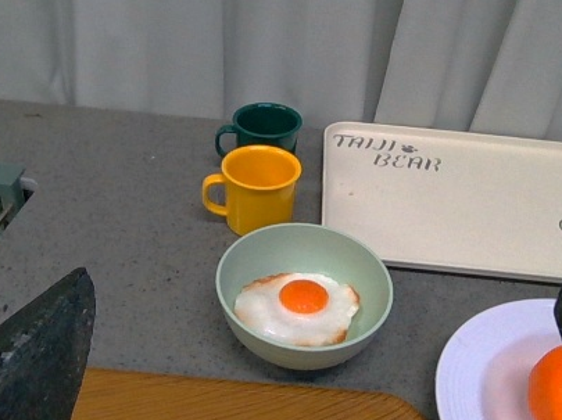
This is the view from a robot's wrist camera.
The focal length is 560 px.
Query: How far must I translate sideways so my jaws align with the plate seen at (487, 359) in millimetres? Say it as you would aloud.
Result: Right by one hundred fifty-one millimetres.
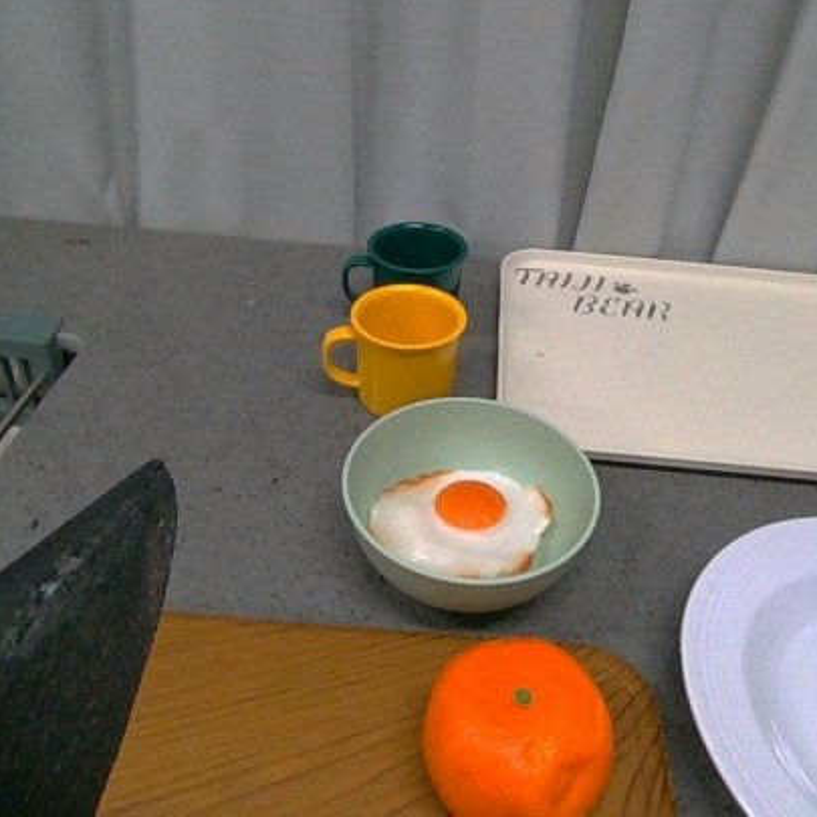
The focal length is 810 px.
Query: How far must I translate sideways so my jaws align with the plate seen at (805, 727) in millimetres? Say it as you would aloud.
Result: Right by one hundred sixty-four millimetres.
